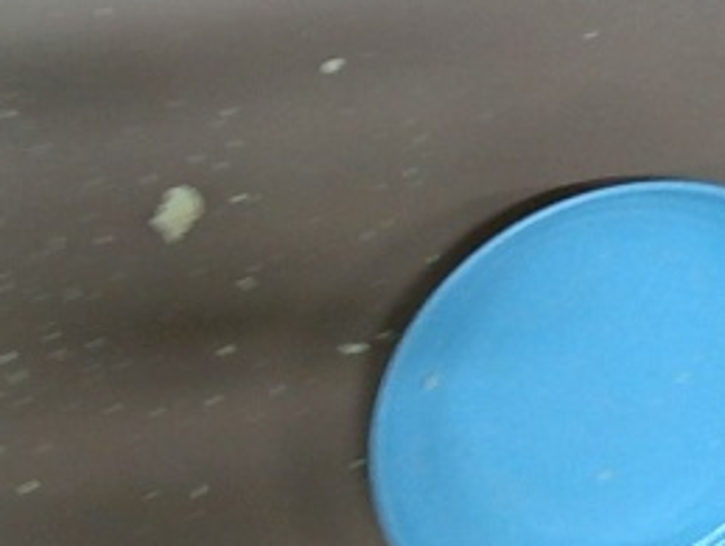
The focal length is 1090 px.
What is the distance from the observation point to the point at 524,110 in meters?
0.390

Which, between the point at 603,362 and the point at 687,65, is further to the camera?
the point at 603,362

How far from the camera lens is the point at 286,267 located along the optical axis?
1.306ft

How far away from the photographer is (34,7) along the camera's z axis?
354 millimetres

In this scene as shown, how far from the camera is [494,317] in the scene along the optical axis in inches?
16.17

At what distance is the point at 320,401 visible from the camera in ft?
1.375

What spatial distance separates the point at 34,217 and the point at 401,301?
137 mm

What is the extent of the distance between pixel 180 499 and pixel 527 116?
0.649 feet

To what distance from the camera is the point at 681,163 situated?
0.406 m

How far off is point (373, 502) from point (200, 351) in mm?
95

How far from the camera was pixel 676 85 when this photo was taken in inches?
15.55

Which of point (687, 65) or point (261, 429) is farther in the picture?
point (261, 429)

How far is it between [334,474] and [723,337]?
16.1 cm

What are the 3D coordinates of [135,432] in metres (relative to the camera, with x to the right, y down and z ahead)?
(-0.086, 0.060, 0.412)

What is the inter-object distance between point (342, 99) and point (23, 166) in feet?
0.373

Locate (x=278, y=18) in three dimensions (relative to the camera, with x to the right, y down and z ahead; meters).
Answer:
(-0.029, -0.087, 0.367)

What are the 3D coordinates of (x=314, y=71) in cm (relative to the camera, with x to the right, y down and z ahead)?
(-1.7, -7.0, 37.5)

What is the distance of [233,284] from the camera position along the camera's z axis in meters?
0.397

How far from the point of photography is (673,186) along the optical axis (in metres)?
0.381

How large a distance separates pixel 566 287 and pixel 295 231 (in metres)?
0.104

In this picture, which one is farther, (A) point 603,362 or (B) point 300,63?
(A) point 603,362
